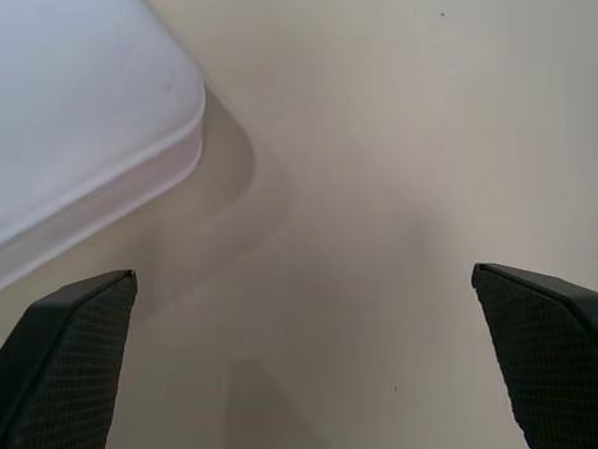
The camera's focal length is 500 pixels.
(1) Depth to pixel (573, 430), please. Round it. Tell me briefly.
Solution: Close to 7 cm.
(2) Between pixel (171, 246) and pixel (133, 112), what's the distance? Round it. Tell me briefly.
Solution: Best guess: 4 cm.
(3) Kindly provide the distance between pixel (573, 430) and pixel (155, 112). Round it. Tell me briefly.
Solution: roughly 10 cm
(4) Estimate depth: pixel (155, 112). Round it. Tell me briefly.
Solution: Estimated at 11 cm.
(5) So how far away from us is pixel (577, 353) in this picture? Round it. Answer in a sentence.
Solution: It's about 7 cm away.
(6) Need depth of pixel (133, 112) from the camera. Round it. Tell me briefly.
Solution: Looks like 11 cm.
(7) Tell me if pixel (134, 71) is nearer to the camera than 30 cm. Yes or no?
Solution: Yes.
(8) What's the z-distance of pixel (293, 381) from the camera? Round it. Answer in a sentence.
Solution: I'd estimate 12 cm.
